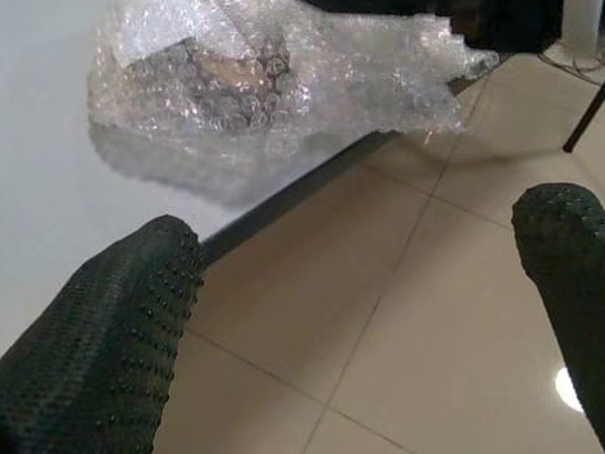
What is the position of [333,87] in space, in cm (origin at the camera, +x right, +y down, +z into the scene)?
(1.4, -6.2, 23.0)

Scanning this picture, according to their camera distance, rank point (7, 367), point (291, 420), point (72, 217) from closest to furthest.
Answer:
1. point (7, 367)
2. point (72, 217)
3. point (291, 420)

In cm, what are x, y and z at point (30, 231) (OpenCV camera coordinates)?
(-9.2, 0.1, 17.9)

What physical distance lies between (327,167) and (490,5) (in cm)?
9.0

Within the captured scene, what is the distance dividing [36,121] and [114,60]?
42 millimetres

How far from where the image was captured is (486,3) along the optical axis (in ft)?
0.500

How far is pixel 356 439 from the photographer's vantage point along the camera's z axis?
0.790 metres

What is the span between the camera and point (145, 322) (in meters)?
0.076

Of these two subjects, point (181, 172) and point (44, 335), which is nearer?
point (44, 335)

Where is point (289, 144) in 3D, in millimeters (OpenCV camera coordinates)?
(-5, -35, 217)

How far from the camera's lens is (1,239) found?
0.176m

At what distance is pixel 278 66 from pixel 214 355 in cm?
67.3

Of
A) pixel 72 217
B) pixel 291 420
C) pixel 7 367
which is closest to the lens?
pixel 7 367

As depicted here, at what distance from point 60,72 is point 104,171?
61 millimetres

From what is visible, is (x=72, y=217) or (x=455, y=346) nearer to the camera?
(x=72, y=217)

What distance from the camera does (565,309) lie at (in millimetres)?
81

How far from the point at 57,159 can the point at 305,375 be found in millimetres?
688

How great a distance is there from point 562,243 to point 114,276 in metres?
0.070

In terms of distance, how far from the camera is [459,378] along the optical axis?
844 millimetres

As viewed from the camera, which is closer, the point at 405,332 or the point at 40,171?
the point at 40,171

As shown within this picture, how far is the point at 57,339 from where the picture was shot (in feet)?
0.211

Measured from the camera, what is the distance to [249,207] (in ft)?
0.646

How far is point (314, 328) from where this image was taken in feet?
2.837
